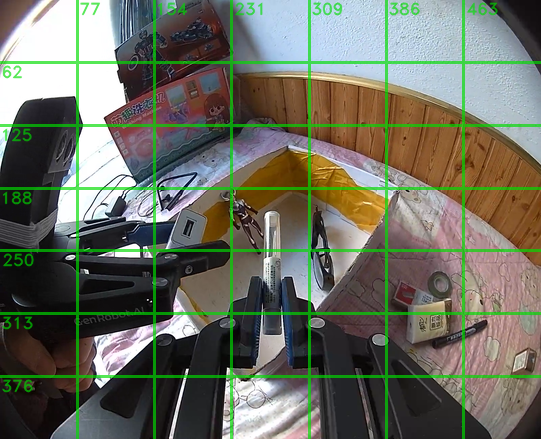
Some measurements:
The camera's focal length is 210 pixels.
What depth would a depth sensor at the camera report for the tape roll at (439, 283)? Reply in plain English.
I'd estimate 0.259 meters.

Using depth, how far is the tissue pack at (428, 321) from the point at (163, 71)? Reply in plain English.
Roughly 0.983 meters.

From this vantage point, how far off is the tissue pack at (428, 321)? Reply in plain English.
About 0.202 meters.

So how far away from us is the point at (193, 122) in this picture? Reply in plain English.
Roughly 0.675 meters from the viewpoint.

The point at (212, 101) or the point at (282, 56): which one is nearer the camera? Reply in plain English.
That's the point at (282, 56).

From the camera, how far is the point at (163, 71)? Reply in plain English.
Close to 0.522 meters.

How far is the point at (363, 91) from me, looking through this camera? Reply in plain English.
The depth is 0.412 meters.

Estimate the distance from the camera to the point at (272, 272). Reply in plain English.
It's roughly 0.121 meters from the lens.

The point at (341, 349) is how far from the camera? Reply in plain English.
About 0.061 meters.

